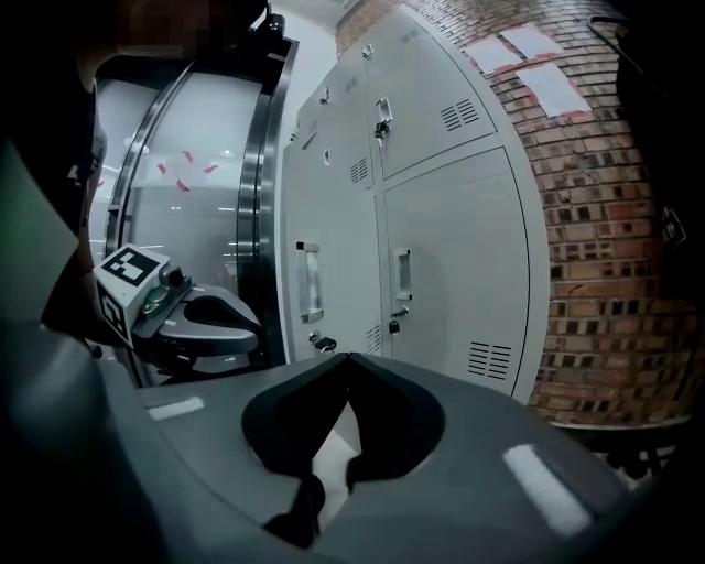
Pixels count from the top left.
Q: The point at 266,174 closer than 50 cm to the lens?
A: no
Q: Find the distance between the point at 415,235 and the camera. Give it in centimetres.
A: 31.5 cm
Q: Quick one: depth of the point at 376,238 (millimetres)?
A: 393 mm
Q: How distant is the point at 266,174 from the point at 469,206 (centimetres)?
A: 95.3 cm
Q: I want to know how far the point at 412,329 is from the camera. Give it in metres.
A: 0.332 m
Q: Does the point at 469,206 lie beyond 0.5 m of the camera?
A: no
